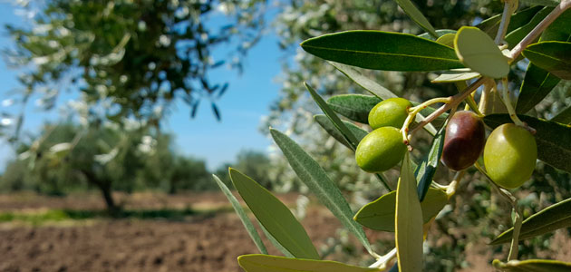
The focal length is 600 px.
How far is the olive leaf at (x=382, y=52) away from the olive cluster at (x=457, y=145)?
[A] 4.1 cm
[B] 2.2 cm
A
Let me know the depth of the green olive at (x=510, y=155).
[A] 19.2 cm
[B] 2.6 cm
[C] 9.9 cm
[D] 5.1 cm
A
I'd like the distance from the camera to the spot at (x=407, y=220).
[A] 18.3 cm
[B] 26.9 cm
A
what is distance of the spot at (x=408, y=204) to the camera
[A] 18.3 cm
[B] 11.8 cm
[C] 7.7 cm
[D] 5.0 cm
A
Tell me how far into the scene the olive cluster at (x=457, y=145) sits, measured from the camera.
[A] 33.9 cm
[B] 12.1 cm
[C] 20.2 cm
[D] 7.2 cm
C
What's the range from the camera to the spot at (x=433, y=56)?
[A] 44.3 cm
[B] 20.8 cm
B
Compute the depth of the olive leaf at (x=382, y=52) in camera coordinates.
[A] 187.8 cm
[B] 20.8 cm
[C] 43.3 cm
[D] 90.2 cm
B
